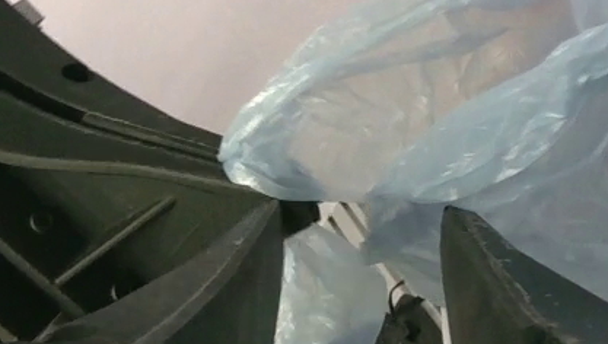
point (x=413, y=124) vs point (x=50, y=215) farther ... Point (x=50, y=215).
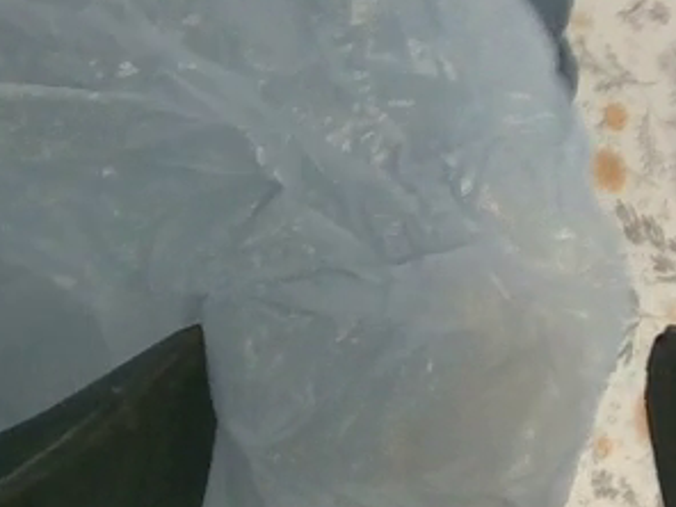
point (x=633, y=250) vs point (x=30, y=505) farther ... Point (x=633, y=250).
